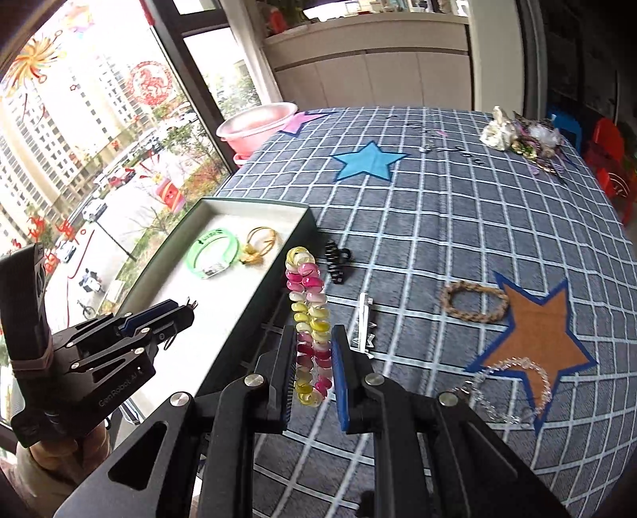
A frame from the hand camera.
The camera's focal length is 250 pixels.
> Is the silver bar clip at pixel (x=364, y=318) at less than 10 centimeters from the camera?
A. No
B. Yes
A
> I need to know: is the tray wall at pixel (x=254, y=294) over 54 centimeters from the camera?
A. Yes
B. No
B
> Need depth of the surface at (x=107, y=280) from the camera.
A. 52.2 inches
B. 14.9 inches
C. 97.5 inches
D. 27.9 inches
D
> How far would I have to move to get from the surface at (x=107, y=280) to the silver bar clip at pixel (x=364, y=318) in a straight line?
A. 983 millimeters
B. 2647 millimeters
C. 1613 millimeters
A
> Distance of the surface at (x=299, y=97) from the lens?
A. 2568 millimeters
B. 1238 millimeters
B
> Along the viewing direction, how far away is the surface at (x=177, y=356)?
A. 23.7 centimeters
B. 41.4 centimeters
A
